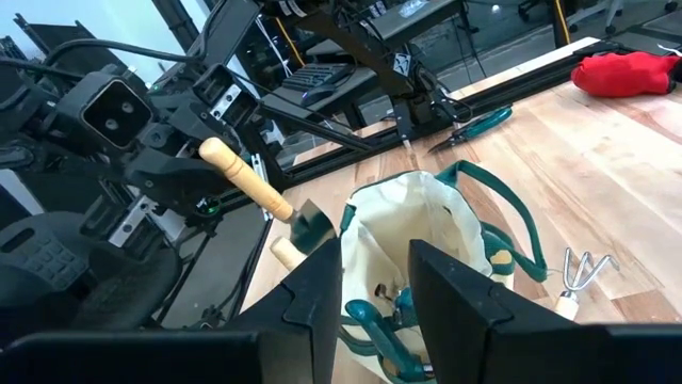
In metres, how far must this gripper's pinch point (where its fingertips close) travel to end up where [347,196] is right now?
0.568

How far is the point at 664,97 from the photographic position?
0.506 m

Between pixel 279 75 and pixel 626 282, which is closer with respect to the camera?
pixel 626 282

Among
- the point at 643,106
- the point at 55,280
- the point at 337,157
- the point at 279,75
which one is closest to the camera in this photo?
the point at 643,106

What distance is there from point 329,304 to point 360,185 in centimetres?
61.4

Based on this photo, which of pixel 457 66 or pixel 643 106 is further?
pixel 457 66

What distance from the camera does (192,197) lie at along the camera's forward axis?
0.284 m

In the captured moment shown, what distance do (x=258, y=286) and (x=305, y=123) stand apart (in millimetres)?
354

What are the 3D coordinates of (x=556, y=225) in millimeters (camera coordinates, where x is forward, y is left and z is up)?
(406, -249, -40)

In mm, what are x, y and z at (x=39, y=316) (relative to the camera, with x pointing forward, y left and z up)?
(1342, 1209, -488)

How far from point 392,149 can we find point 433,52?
11.825ft

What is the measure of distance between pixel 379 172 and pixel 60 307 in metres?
1.527

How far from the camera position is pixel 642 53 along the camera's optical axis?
1.718 feet

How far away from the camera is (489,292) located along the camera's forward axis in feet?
0.224

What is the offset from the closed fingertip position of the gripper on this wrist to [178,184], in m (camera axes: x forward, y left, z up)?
(0.163, 0.144, 0.025)

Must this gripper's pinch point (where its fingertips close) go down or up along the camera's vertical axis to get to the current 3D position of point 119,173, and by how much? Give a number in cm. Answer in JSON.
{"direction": "up", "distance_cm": 3.4}

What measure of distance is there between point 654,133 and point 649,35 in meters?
3.100

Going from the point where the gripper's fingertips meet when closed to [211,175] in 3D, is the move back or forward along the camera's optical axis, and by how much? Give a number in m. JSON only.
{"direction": "forward", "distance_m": 0.145}

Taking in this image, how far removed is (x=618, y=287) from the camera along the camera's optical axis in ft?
1.047

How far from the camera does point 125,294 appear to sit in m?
1.386

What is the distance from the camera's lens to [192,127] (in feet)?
0.925

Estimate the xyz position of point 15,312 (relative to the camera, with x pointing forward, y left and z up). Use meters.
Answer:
(1.283, 1.246, -0.450)

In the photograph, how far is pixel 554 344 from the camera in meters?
0.043

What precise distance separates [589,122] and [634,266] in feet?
0.971

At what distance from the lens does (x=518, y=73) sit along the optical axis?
0.780 metres

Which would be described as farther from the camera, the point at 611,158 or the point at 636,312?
the point at 611,158

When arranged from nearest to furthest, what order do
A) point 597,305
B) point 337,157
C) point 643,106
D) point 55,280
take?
point 597,305
point 643,106
point 337,157
point 55,280
